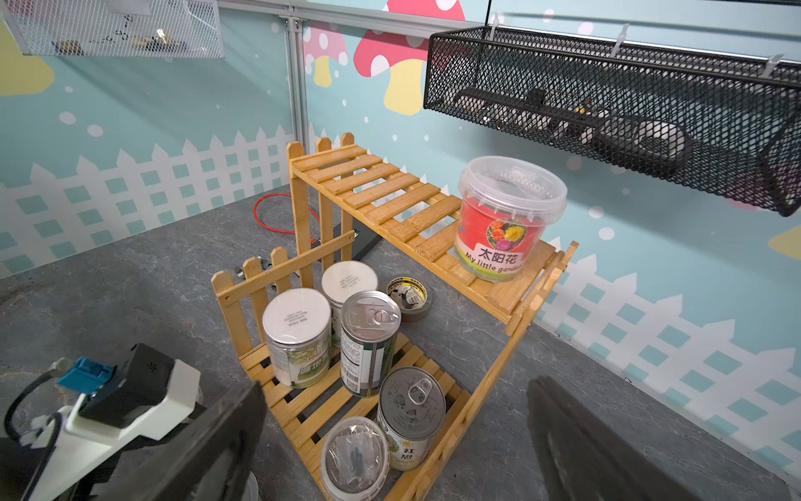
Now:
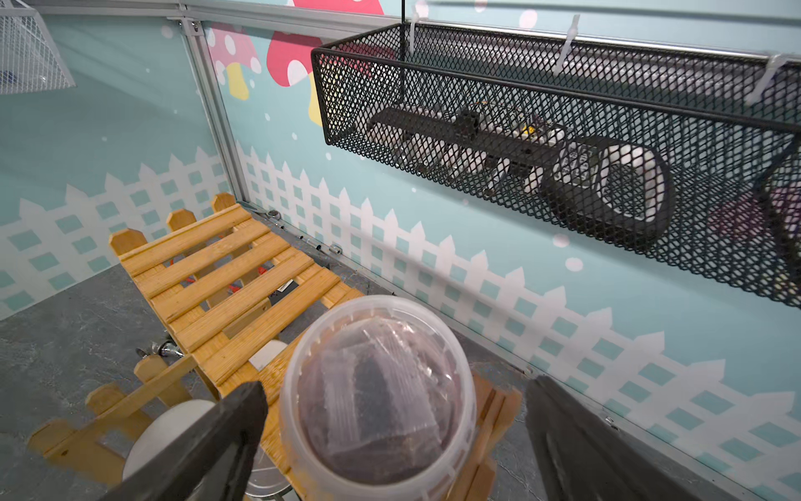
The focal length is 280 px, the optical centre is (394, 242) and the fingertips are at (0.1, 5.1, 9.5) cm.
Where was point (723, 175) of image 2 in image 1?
[733, 149]
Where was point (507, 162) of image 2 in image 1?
[566, 124]
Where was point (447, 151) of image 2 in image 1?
[519, 115]
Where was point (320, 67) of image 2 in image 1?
[433, 47]
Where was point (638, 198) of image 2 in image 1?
[664, 148]
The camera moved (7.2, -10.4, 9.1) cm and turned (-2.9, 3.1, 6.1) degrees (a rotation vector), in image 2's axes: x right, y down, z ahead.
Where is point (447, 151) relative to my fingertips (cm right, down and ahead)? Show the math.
In image 1: (519, 115)
Lens distortion: small, but non-square pixels can throw off triangulation
Depth by eye ≈ 26.5 cm
Right of the camera ≈ 5.0 cm
Down from the camera ≈ -8.0 cm
From the fingertips = (right, down, depth) - fingertips = (5.0, -8.0, 26.5) - (0.1, 5.1, 9.5) = (4.9, -13.1, 17.0) cm
Between the fingers? no
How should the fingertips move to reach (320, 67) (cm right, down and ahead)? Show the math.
In image 1: (433, 47)
Lens distortion: small
Without the rotation = (433, 47) rotated by (2.9, -3.1, -6.1) degrees = (397, 24)
Shift in x = 397 - 320 = 77 px
Pixels from centre = 397 - 394 = 3 px
Depth = (focal length × move right - pixels from centre × move ahead) / shift = (280 × 7.2 - 3 × 9.1) / 77 = (2016 - 27.3) / 77 = 1988.7 / 77 = 25.8 cm
Right of the camera ≈ -6.8 cm
Down from the camera ≈ -15.0 cm
From the fingertips = (right, down, depth) - fingertips = (-6.8, -15.0, 25.8) - (0.1, 5.1, 9.5) = (-6.9, -20.1, 16.3) cm
Between the fingers? no
